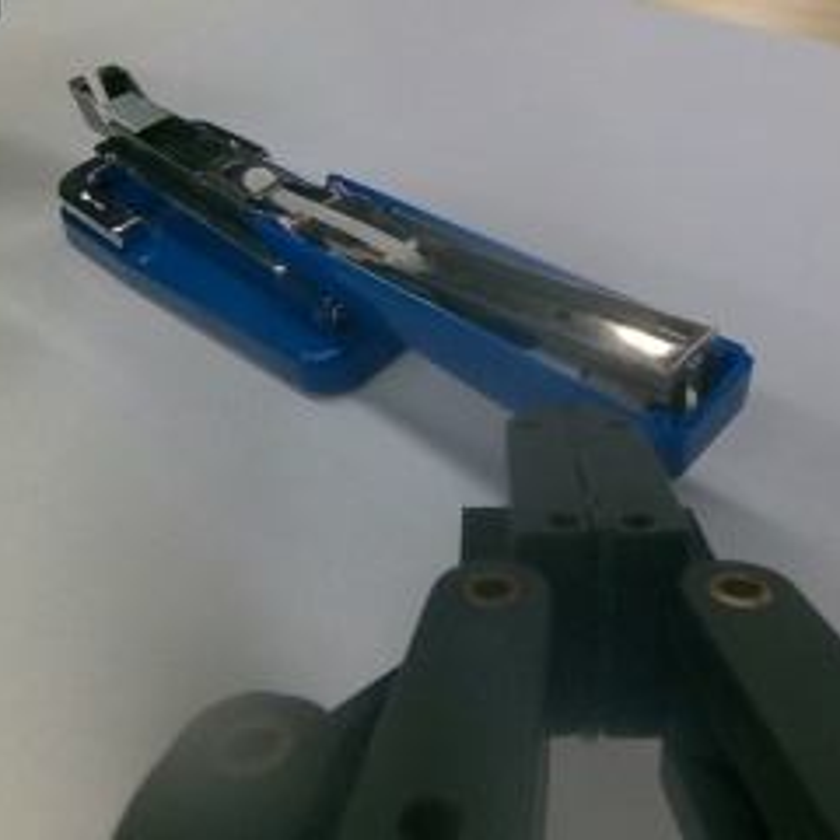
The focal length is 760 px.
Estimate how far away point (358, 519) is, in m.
0.153
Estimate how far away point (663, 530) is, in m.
0.074
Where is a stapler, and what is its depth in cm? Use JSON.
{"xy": [404, 299], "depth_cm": 14.9}
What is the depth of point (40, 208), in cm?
25.1
